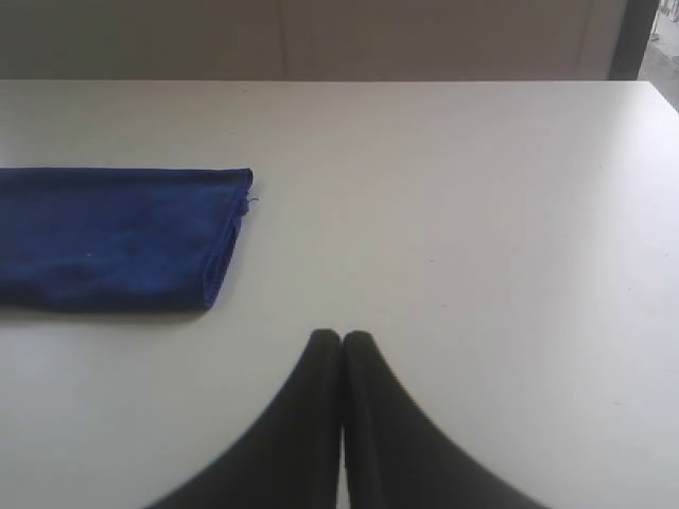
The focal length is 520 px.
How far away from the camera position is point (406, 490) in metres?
0.061

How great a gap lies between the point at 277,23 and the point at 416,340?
27.37 inches

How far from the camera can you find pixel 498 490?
0.062 m

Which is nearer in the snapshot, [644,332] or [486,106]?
[644,332]

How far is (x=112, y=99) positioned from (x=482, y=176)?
18.69 inches

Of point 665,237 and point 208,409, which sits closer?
point 208,409

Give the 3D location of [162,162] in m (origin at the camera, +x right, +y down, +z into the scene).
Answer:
(-0.176, -0.069, 0.526)

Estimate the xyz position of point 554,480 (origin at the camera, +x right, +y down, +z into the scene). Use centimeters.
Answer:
(10.2, 11.8, 25.0)

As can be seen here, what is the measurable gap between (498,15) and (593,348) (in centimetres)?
74.6

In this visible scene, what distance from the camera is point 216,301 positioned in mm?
358

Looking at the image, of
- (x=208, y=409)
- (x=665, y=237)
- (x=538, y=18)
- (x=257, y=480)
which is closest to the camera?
(x=257, y=480)

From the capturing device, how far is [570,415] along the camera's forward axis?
27.8cm

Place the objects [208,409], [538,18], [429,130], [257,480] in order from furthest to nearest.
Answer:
[538,18] > [429,130] > [208,409] > [257,480]

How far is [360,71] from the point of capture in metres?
0.928

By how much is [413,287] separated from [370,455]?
295 mm

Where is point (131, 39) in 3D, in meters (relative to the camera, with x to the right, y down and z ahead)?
(-0.338, -0.314, 0.860)

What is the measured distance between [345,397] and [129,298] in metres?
0.287

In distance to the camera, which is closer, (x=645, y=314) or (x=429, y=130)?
(x=645, y=314)

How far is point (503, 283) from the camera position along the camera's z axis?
1.188 feet

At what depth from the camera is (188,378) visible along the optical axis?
307 millimetres

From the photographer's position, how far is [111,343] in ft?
1.089

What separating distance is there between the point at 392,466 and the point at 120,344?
0.303 m

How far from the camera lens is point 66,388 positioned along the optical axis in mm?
305
